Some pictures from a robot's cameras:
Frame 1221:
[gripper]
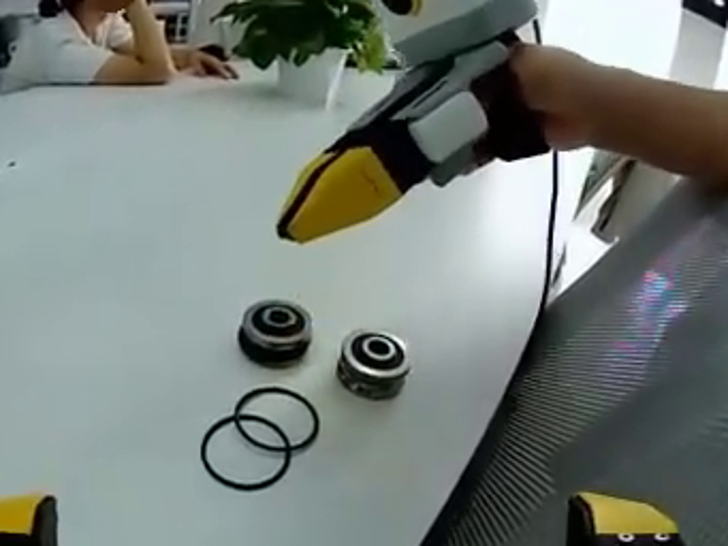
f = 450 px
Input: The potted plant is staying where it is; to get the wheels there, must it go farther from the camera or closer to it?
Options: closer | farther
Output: farther
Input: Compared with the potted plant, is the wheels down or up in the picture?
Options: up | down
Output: down
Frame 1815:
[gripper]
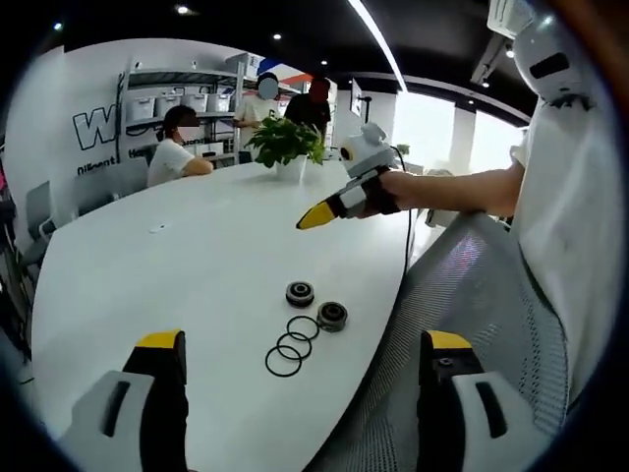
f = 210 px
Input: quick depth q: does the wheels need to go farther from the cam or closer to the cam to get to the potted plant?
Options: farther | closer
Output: farther
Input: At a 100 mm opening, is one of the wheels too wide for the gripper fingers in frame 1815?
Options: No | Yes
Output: No
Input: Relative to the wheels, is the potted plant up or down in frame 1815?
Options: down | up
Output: up
